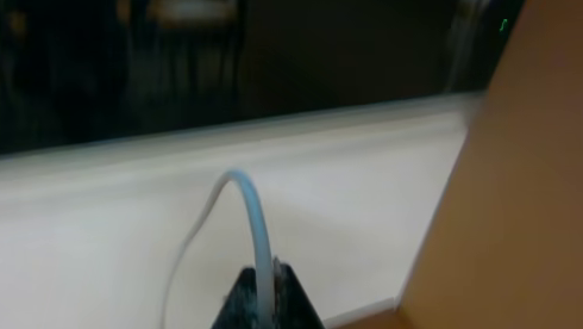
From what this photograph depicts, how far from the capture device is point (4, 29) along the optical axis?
46.3 centimetres

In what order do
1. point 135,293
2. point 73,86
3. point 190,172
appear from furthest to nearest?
point 73,86, point 135,293, point 190,172

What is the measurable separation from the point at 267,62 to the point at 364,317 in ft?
1.550

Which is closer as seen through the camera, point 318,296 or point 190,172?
point 190,172

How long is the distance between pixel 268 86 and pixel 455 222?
1.120 ft

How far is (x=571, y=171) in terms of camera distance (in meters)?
0.439

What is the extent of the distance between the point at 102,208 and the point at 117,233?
35 mm

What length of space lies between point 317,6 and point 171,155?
1.049 ft

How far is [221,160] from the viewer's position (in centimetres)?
42.6

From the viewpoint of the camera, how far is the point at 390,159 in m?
0.528

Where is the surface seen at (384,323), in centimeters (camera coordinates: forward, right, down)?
(69.6, 16.3, 28.0)

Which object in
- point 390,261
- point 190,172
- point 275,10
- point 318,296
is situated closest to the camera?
point 190,172

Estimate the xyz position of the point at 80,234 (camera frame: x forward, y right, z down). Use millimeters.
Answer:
(379, -218, 72)

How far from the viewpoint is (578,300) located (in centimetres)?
44.8

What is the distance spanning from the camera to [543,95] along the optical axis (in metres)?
0.457

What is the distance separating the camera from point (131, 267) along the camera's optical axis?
0.427m

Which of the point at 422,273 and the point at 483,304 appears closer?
the point at 483,304

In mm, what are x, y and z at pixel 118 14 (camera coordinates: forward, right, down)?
(508, -237, -205)

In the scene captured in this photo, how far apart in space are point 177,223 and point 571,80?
0.448 meters

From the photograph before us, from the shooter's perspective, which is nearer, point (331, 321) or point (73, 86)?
point (73, 86)

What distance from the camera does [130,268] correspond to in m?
0.427

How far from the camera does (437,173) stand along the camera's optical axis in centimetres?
58.8

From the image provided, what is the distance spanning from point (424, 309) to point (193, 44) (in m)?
0.575
